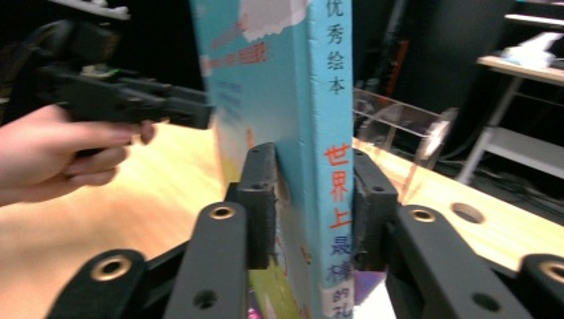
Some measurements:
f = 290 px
measured depth of the point at [510, 182] ... 71 inches
farthest of the point at [391, 193] and the point at [562, 134] ... The point at [562, 134]
farther item, the point at [363, 144] vs the point at [415, 218] ... The point at [363, 144]
the point at [510, 182] / the point at [556, 173] distance ... 15 inches
